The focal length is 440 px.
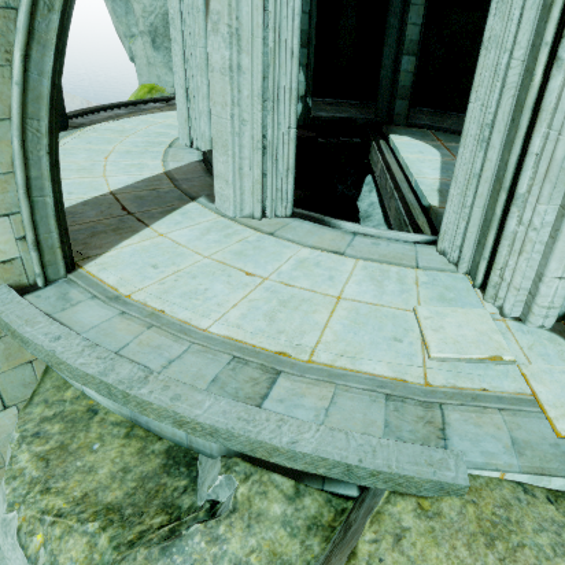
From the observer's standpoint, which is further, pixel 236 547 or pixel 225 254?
pixel 225 254

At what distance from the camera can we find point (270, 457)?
3069 mm

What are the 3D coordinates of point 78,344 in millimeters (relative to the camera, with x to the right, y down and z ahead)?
(-1612, 494, 3840)

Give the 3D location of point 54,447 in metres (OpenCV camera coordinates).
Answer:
(-1.90, 1.39, 4.10)

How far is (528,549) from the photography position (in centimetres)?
246

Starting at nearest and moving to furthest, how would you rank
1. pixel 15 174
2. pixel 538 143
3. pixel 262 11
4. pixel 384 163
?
pixel 538 143
pixel 15 174
pixel 262 11
pixel 384 163

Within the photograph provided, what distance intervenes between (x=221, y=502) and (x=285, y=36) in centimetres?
495

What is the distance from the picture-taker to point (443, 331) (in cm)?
407

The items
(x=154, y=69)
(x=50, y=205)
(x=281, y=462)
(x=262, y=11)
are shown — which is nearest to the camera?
(x=281, y=462)

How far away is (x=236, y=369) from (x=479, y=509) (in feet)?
6.72

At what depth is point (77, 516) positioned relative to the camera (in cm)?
356

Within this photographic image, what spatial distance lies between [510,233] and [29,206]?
4.59 meters

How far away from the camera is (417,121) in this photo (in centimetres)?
1335

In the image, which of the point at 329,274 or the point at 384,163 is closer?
the point at 329,274

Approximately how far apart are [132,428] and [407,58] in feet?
38.8

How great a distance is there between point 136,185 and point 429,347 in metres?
5.39

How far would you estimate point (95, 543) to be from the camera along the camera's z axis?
11.3ft

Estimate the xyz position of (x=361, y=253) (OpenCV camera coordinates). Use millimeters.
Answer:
(1038, -387, 5547)

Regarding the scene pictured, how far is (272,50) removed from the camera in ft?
17.1

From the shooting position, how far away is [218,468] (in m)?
3.64

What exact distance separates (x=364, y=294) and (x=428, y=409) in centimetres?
165

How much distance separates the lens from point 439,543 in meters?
2.59
